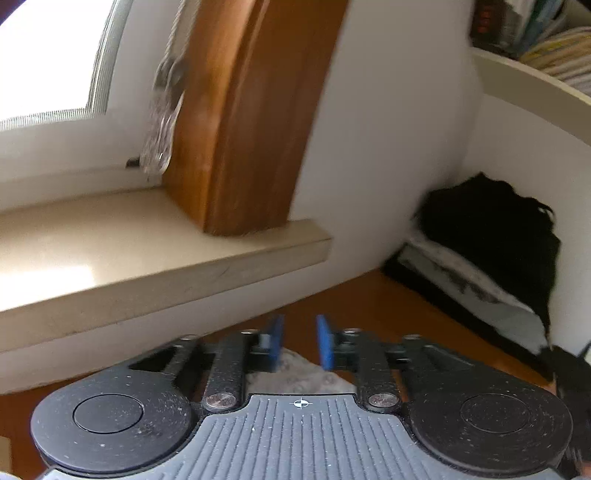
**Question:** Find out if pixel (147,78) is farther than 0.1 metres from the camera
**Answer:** Yes

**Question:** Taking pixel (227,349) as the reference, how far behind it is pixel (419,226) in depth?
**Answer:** 0.420 metres

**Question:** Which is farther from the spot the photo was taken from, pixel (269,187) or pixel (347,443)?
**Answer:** Pixel (269,187)

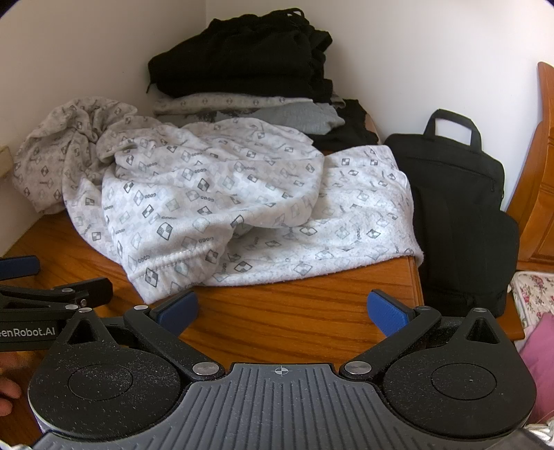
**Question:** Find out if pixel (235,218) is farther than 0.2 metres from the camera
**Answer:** No

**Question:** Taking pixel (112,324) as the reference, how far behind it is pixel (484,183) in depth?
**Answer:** 0.285 metres

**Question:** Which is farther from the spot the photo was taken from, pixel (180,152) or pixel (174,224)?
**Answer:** Pixel (180,152)

